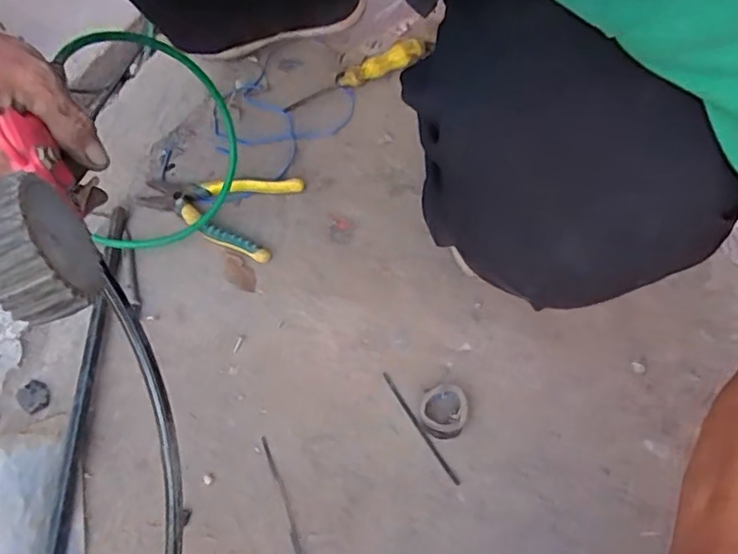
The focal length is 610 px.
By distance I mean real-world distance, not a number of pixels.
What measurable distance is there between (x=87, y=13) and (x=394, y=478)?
94.1 centimetres

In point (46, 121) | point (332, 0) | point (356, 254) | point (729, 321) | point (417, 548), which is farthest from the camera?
point (332, 0)

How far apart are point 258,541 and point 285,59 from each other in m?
0.645

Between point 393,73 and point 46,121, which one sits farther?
point 393,73

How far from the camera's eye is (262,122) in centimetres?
77.2

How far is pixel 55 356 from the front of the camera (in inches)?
23.09

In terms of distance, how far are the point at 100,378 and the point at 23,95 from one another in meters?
0.296

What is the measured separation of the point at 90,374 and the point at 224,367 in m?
0.127

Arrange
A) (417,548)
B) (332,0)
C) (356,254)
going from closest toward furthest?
(417,548) < (356,254) < (332,0)

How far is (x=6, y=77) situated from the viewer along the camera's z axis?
13.49 inches

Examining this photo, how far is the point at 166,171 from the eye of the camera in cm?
73.9

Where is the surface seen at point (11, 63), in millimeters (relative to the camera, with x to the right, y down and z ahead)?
(-210, -126, 346)

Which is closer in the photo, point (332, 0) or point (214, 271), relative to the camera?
point (214, 271)

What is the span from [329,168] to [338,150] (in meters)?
0.030

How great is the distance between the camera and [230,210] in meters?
0.663

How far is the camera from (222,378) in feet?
1.827

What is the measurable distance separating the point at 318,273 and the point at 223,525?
25.8 cm

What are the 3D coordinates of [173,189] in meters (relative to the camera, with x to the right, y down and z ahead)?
(-0.237, -0.106, 0.721)

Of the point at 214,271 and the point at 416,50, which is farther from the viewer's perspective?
the point at 416,50

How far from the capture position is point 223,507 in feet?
1.590

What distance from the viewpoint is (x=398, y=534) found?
0.467m

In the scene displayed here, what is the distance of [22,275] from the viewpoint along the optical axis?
0.265m

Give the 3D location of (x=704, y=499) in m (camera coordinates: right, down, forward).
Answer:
(0.176, 0.117, 0.328)
